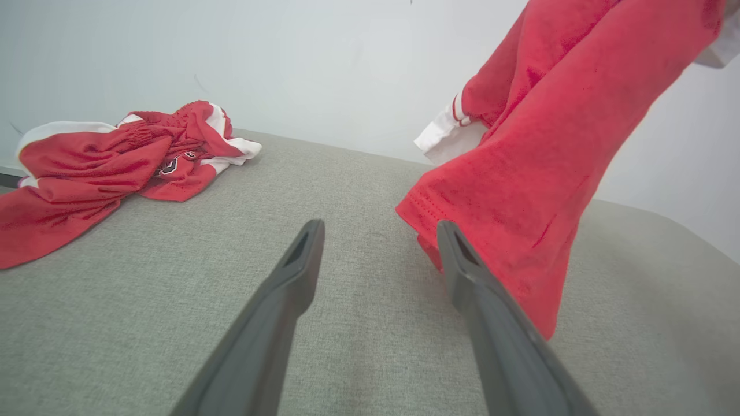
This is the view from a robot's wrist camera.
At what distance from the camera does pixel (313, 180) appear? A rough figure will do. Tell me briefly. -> Somewhere near 342 mm.
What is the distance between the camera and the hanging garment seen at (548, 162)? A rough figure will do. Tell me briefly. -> Close to 148 mm.
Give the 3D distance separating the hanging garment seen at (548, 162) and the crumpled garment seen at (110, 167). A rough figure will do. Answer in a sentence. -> My estimate is 341 mm.
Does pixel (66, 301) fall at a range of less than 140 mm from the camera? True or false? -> False.
